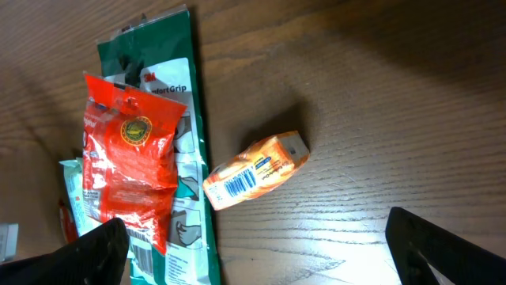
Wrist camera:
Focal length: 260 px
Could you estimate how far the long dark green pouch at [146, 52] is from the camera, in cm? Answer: 25.4 cm
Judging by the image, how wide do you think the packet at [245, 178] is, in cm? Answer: 3.2 cm
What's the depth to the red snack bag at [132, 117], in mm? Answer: 224 mm
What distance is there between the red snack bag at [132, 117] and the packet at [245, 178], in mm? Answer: 119 mm
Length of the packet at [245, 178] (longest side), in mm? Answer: 82 mm
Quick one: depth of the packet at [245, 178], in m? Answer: 0.178 m
